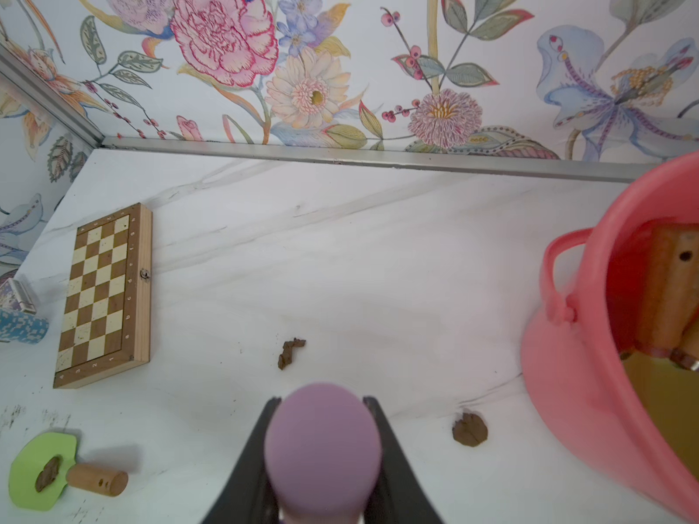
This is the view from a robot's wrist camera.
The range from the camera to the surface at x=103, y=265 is 40.9cm.
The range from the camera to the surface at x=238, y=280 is 40.1cm.
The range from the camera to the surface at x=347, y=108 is 41.8cm.
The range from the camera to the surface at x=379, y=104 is 40.6cm.
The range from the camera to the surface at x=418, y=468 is 29.9cm.
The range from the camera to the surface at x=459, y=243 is 37.4cm.
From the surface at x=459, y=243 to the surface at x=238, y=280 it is 29.6cm.
